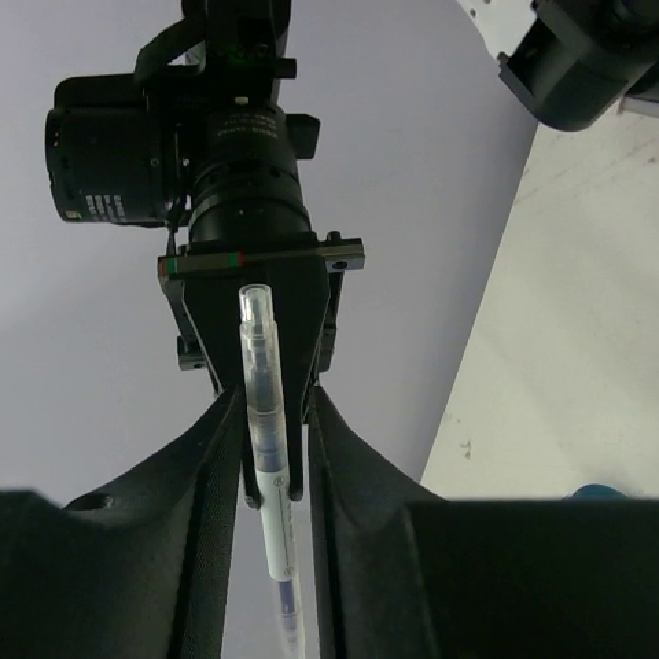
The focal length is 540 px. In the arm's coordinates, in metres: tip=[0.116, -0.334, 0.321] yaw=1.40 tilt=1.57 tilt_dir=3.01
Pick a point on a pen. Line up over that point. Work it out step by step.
Pen: at (261, 400)
Spot straight below the gripper: (274, 422)
Offset right in the picture ~ 0.010 m (as if seen from straight overhead; perspective puts the point's pixel left of the landing spot)
Offset up in the picture ~ 0.000 m
Picture right, in the arm's axes = (cos(yaw), sin(yaw)) = (cos(1.40), sin(1.40)) = (0.170, 0.985)
Picture up, in the arm's axes = (-sin(yaw), cos(yaw)) = (-0.985, 0.170)
Move = offset right * picture right + offset up * picture up = 0.010 * (0.170, 0.985) + 0.000 * (-0.985, 0.170) = (0.002, 0.010) m
New position = tip + move = (0.116, -0.334) + (0.002, 0.010) = (0.118, -0.324) m
Distance to move = sqrt(0.002**2 + 0.010**2) = 0.010 m
Lined up before the move (within 0.02 m)? 0.010 < 0.02, so yes
